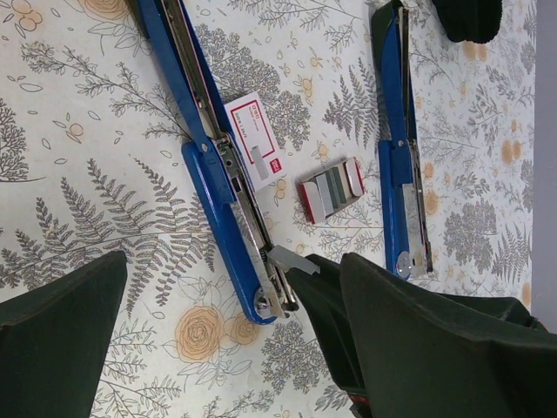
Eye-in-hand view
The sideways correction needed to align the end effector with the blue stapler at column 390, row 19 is 6.0 inches to the right.
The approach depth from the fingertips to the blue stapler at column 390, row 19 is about 11.9 inches.
